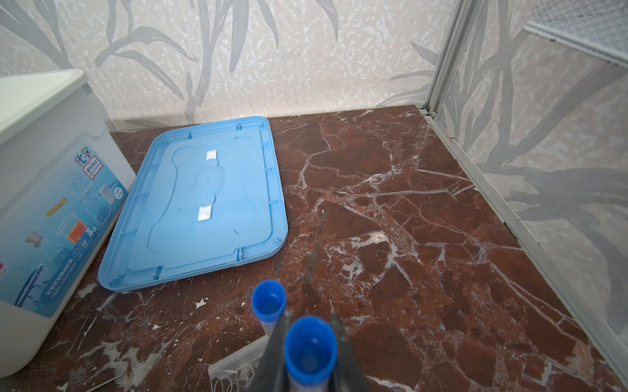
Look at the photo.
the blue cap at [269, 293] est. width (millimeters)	16
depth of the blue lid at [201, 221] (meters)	0.33
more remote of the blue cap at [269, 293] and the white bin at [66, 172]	white bin
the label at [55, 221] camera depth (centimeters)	26
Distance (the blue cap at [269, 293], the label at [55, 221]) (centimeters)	31
